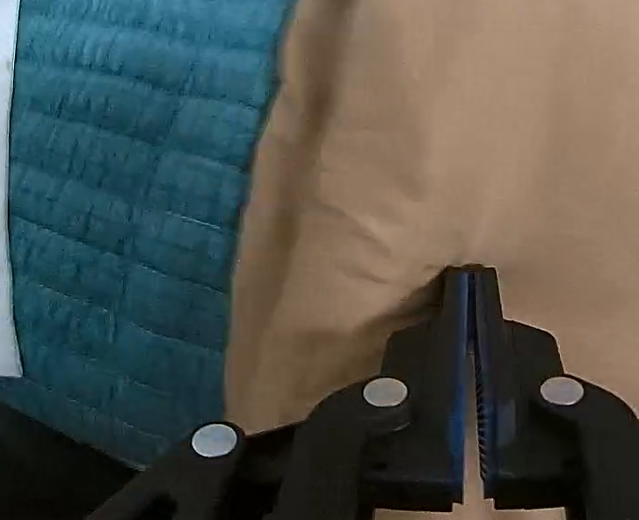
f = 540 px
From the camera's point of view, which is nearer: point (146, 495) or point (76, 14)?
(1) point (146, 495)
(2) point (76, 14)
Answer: (1)
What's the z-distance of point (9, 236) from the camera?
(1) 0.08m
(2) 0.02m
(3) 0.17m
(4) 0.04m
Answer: (3)
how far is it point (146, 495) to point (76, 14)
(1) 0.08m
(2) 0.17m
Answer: (2)
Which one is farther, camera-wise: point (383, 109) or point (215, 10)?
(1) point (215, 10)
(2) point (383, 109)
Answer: (1)
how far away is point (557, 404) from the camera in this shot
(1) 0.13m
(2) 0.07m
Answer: (2)
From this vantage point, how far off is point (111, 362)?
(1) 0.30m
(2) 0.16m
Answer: (2)
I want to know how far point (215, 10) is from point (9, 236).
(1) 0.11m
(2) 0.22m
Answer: (1)
